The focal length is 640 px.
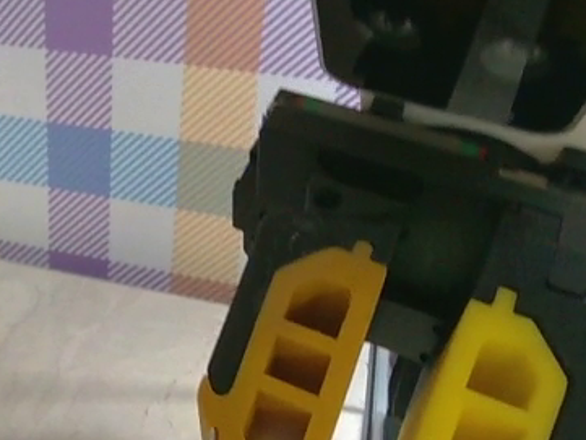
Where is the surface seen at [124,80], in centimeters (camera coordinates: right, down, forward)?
(-20.1, -16.7, 74.7)

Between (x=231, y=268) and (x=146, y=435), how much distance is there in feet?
1.065

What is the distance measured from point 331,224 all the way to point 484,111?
0.034 m

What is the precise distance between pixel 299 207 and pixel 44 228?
0.760 m

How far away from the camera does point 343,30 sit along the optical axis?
10.9cm

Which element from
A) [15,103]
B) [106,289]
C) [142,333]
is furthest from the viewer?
[15,103]

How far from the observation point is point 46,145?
0.788 metres

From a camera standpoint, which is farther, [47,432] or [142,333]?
[142,333]

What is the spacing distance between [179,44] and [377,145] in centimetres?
63.4

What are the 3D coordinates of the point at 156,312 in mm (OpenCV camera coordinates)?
(-151, 102, 692)

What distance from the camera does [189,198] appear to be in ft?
2.568

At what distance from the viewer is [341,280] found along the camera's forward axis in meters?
0.122

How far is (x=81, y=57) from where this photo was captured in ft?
2.442

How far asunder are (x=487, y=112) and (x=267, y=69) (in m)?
0.622

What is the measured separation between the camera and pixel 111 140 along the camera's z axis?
2.536ft

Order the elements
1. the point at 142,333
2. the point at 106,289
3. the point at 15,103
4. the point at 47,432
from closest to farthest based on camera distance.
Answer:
1. the point at 47,432
2. the point at 142,333
3. the point at 106,289
4. the point at 15,103

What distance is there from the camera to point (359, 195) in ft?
0.442

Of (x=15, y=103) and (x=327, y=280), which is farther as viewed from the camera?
(x=15, y=103)

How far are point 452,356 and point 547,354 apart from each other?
0.016 metres

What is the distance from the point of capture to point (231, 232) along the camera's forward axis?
79.0 cm

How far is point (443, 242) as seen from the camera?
13.9 centimetres

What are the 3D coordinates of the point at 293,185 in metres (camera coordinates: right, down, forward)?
(0.000, -0.007, 0.143)

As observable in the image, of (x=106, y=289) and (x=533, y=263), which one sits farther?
(x=106, y=289)
